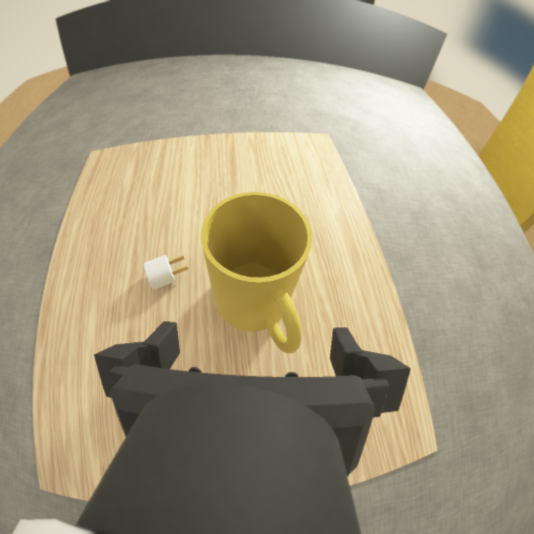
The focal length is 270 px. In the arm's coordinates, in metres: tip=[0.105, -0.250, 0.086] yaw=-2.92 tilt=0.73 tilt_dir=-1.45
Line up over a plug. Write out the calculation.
Plug: pixel (162, 271)
Going straight down, the gripper lands at: (250, 369)
Offset right in the image ~ -0.088 m
Offset up in the image ~ 0.078 m
Image right, in the arm's axes = (cos(yaw), sin(yaw)) = (cos(-2.92), sin(-2.92)) = (-0.976, -0.220)
Image up, in the arm's axes = (-sin(yaw), cos(yaw)) = (0.220, -0.976)
Move = offset right * image right + offset up * image up = -0.088 * (-0.976, -0.220) + 0.078 * (0.220, -0.976) = (0.103, -0.057) m
Target = tip + move = (0.105, -0.250) + (0.103, -0.057) = (0.208, -0.307) m
Length of the move = sqrt(0.103**2 + (-0.057)**2) = 0.118 m
Lined up already (within 0.02 m)? 0.118 >= 0.02, so no
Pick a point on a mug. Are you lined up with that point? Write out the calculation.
Mug: pixel (257, 251)
Going straight down, the gripper lands at: (250, 369)
Offset right in the image ~ 0.000 m
Offset up in the image ~ 0.105 m
Image right, in the arm's axes = (cos(yaw), sin(yaw)) = (cos(-2.92), sin(-2.92)) = (-0.976, -0.220)
Image up, in the arm's axes = (-sin(yaw), cos(yaw)) = (0.220, -0.976)
Move = offset right * image right + offset up * image up = 0.000 * (-0.976, -0.220) + 0.105 * (0.220, -0.976) = (0.023, -0.102) m
Target = tip + move = (0.105, -0.250) + (0.023, -0.102) = (0.128, -0.352) m
Length of the move = sqrt(0.023**2 + (-0.102)**2) = 0.105 m
Lined up (within 0.02 m)? 0.105 >= 0.02, so no
